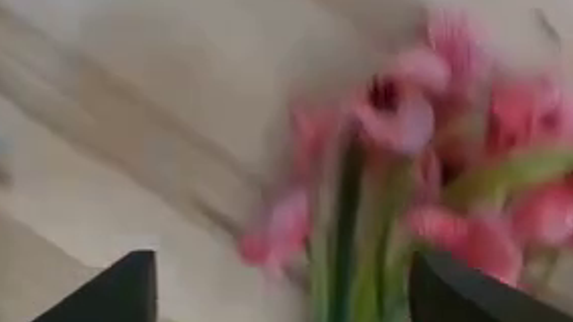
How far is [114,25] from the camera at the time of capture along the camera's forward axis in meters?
0.20

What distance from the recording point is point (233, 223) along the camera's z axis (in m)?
0.22

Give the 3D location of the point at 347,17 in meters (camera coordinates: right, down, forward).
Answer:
(0.018, -0.044, 0.202)

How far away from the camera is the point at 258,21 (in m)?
0.20

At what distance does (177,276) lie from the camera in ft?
0.72

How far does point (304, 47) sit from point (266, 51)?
12 millimetres

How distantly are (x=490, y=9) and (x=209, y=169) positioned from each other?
100 mm

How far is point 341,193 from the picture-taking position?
0.658 ft

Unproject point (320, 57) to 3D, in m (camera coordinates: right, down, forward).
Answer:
(0.010, -0.032, 0.205)

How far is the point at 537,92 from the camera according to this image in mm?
183

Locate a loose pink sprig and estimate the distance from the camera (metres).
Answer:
[482, 179], 0.175 metres

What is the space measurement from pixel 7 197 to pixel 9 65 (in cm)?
4.3

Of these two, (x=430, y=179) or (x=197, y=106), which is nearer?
(x=430, y=179)

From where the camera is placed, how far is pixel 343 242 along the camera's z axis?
0.20 m

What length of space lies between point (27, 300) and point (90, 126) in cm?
6.6

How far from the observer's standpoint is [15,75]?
0.20 m

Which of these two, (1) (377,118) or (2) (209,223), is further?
(2) (209,223)
